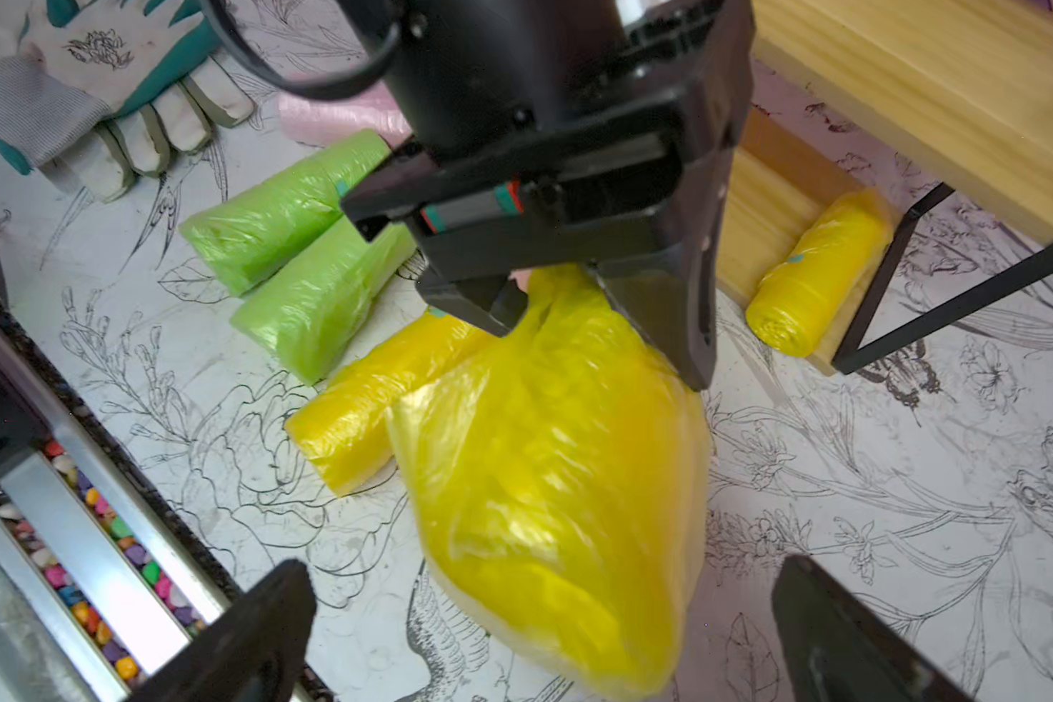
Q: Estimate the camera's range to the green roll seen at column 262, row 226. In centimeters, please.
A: Roughly 31.1 centimeters
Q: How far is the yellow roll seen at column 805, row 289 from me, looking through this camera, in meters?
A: Roughly 0.348 meters
